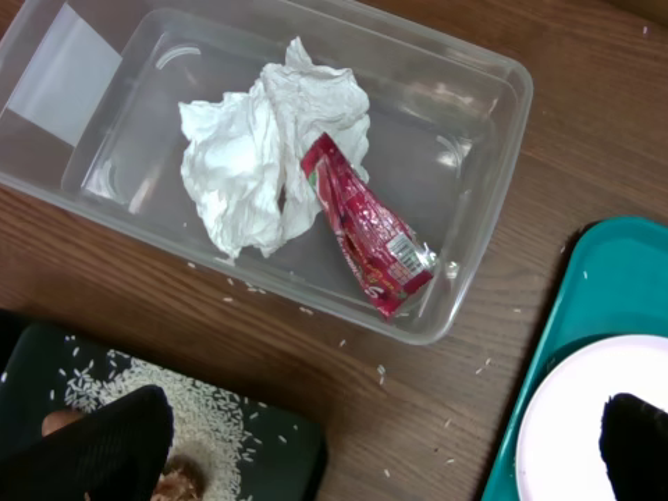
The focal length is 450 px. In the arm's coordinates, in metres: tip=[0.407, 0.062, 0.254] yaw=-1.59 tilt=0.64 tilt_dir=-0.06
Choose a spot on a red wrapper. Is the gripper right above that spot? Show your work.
Red wrapper: pixel (391, 262)
Spot straight below the gripper: (377, 358)
Offset right in the picture ≈ 0.010 m
Offset up in the picture ≈ 0.072 m
Picture right, in the arm's axes = (cos(yaw), sin(yaw)) = (cos(-1.59), sin(-1.59)) = (-0.019, -1.000)
Picture up, in the arm's axes = (-sin(yaw), cos(yaw)) = (1.000, -0.019)
Move = offset right * picture right + offset up * picture up = 0.010 * (-0.019, -1.000) + 0.072 * (1.000, -0.019) = (0.072, -0.011) m
Target = tip + move = (0.407, 0.062) + (0.072, -0.011) = (0.479, 0.051) m
Length of the move = sqrt(0.072^2 + (-0.011)^2) = 0.073 m
Lined up (within 0.02 m)? 0.073 >= 0.02, so no
